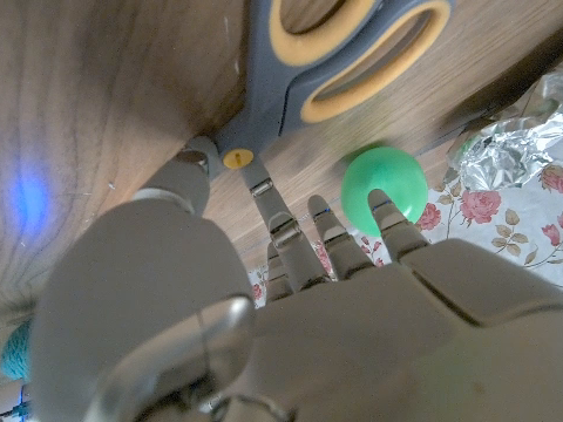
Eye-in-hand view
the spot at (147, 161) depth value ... 145 millimetres
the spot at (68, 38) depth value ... 79 millimetres
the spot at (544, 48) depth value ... 173 millimetres
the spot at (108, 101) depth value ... 103 millimetres
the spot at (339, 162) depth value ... 236 millimetres
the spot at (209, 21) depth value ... 88 millimetres
